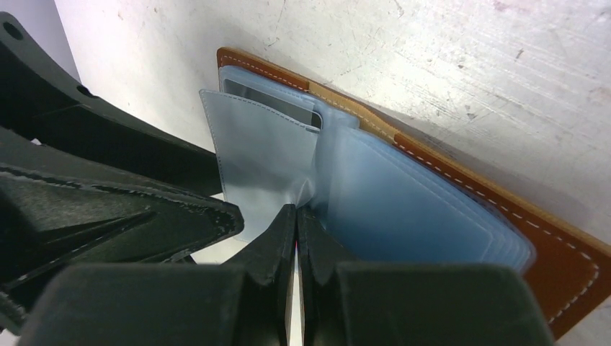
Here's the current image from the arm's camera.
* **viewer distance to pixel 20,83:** 13 centimeters
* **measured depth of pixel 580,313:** 8 centimeters
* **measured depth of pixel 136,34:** 23 centimeters
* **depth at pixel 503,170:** 8 centimeters
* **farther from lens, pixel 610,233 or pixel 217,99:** pixel 217,99
